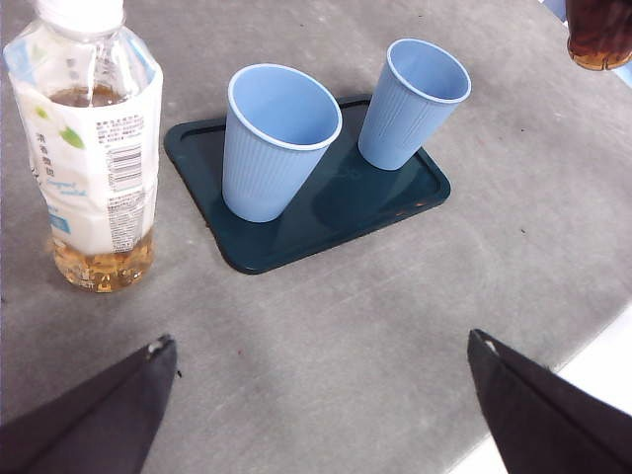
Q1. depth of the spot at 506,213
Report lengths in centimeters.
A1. 50.9 cm.

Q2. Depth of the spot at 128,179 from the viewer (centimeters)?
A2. 22.9 cm.

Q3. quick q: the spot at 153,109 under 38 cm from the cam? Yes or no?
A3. Yes.

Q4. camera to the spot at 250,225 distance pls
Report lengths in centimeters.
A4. 38.1 cm.

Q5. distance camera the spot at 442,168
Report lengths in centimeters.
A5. 51.4 cm.

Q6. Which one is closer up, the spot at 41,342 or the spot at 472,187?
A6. The spot at 41,342.

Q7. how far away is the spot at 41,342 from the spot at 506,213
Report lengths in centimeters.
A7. 45.4 cm.

